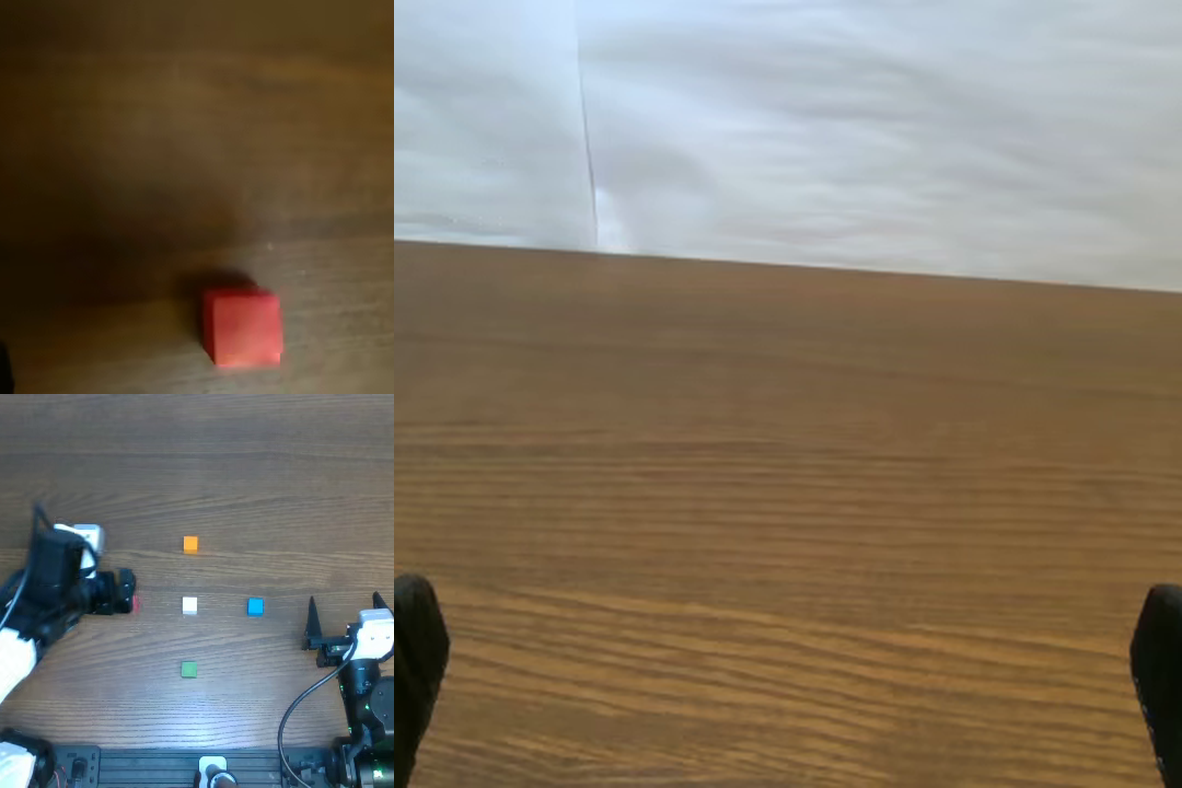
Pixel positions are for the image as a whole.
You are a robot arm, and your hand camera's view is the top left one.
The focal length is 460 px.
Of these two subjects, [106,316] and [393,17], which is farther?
[393,17]

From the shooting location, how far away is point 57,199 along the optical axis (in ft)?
0.64

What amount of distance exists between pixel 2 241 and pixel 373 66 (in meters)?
0.19

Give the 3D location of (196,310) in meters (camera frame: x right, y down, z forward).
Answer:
(0.000, 0.049, 0.195)

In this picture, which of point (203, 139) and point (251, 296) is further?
point (203, 139)

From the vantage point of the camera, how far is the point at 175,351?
0.19m

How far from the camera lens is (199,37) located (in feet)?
0.70

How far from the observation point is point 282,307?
200 mm

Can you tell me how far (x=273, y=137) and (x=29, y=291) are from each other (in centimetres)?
12.5

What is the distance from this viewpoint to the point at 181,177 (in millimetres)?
202

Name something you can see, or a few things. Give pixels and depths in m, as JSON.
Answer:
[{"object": "pink cube", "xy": [242, 327], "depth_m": 0.175}]

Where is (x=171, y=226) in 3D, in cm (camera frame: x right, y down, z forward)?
(-1.1, 1.3, 19.9)

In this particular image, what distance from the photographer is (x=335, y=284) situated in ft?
0.67

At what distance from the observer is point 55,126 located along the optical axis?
19.7 centimetres

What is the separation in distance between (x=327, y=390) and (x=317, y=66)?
0.495ft

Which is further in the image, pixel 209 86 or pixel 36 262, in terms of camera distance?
pixel 209 86

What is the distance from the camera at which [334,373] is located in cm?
20.1

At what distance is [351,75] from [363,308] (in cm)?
11.2
